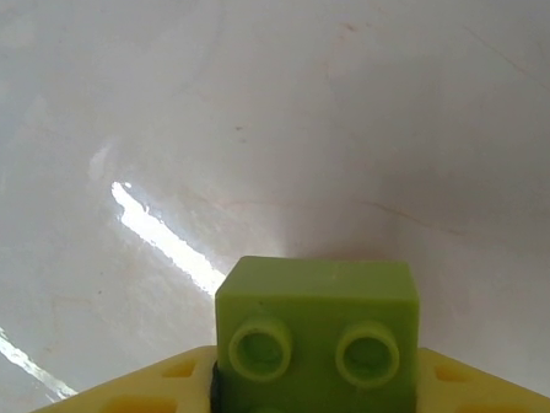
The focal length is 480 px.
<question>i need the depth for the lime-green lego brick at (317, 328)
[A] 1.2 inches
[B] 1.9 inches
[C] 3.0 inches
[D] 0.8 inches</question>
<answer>[C] 3.0 inches</answer>
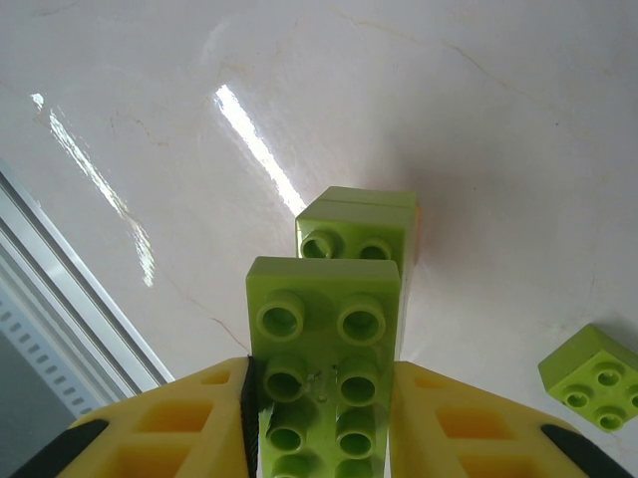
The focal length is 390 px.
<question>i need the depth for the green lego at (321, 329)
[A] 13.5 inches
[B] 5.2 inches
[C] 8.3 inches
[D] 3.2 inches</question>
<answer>[D] 3.2 inches</answer>
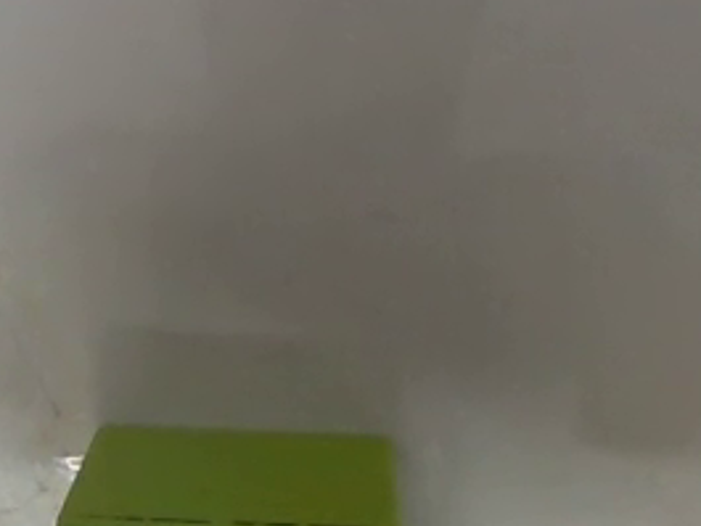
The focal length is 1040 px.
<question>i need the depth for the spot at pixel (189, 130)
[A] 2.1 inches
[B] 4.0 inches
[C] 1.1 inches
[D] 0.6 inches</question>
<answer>[B] 4.0 inches</answer>
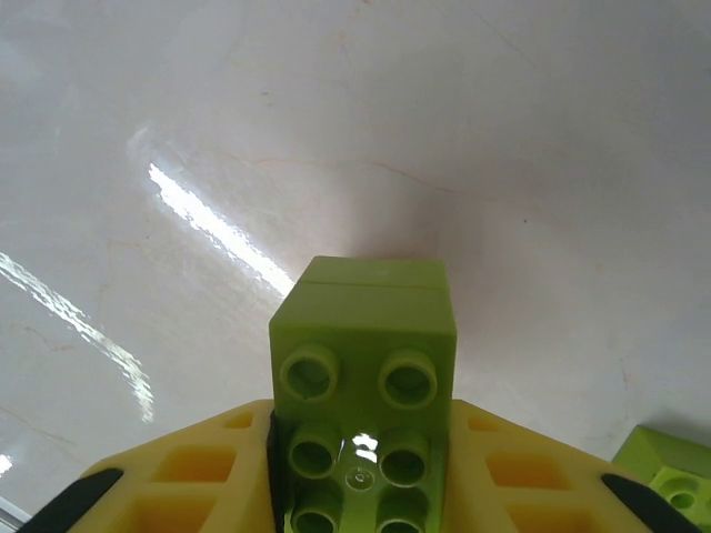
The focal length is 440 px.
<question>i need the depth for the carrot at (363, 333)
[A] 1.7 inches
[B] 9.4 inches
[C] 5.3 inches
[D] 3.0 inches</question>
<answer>[D] 3.0 inches</answer>
